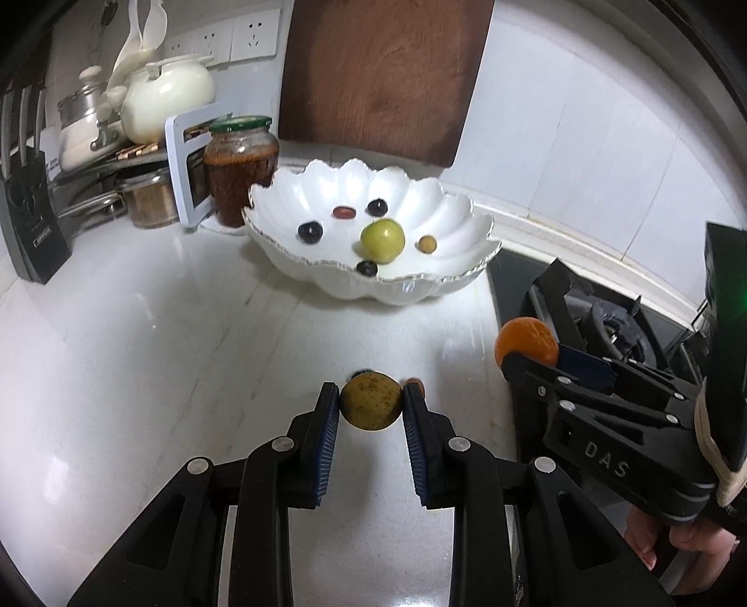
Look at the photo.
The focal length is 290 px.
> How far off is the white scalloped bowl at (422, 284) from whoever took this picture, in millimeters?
217 millimeters.
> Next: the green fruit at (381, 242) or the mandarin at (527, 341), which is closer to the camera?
The mandarin.
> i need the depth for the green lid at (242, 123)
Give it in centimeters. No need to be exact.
26 centimeters.
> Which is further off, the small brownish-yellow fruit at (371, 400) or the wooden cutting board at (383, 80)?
The wooden cutting board.
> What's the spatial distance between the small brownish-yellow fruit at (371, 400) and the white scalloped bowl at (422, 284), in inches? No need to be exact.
5 inches.
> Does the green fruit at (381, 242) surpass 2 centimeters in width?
Yep.
